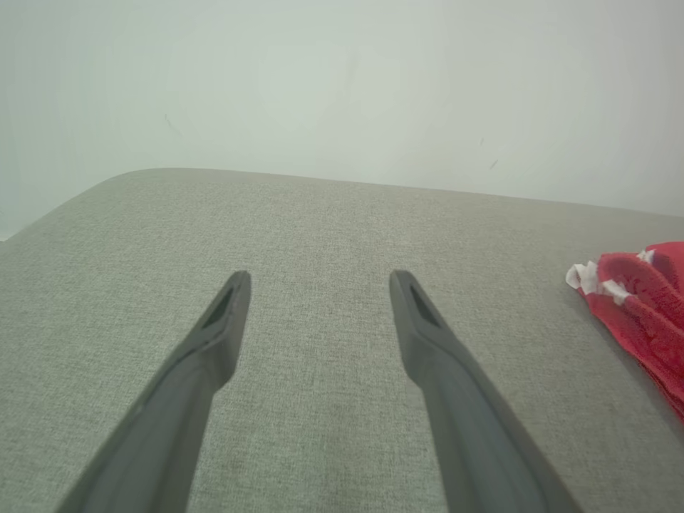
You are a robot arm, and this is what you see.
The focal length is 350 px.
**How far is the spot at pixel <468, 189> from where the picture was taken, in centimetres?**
67.5

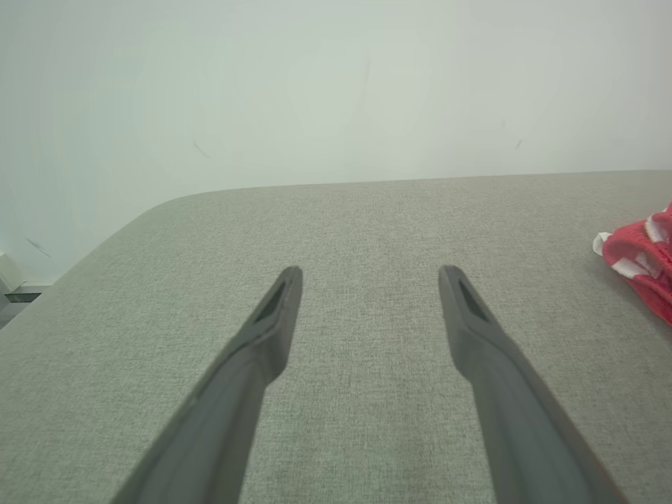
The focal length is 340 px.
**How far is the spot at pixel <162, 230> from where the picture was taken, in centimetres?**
41.7

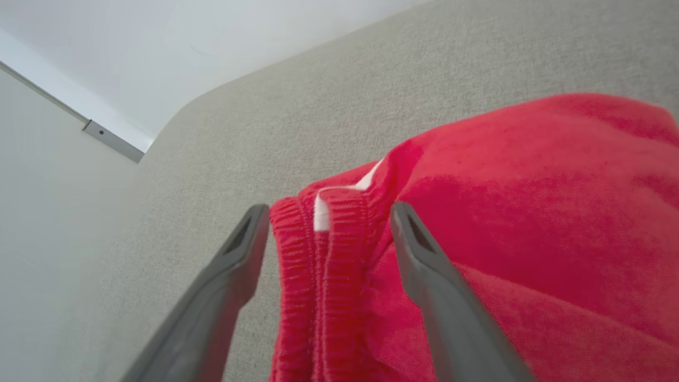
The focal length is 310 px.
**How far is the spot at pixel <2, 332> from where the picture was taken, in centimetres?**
71.2

